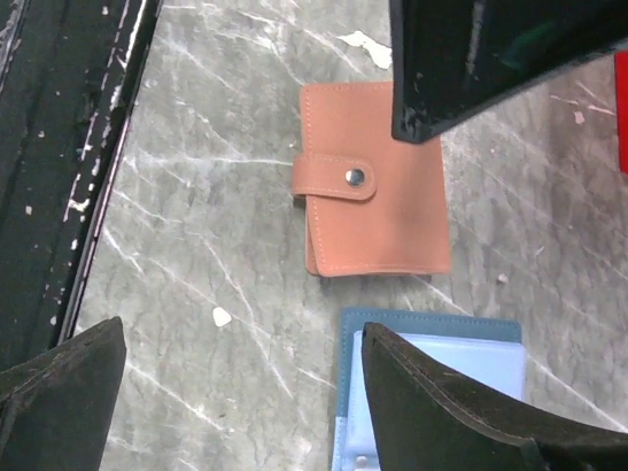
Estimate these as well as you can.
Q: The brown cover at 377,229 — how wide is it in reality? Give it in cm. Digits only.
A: 8.2
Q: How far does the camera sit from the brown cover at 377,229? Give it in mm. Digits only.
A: 256
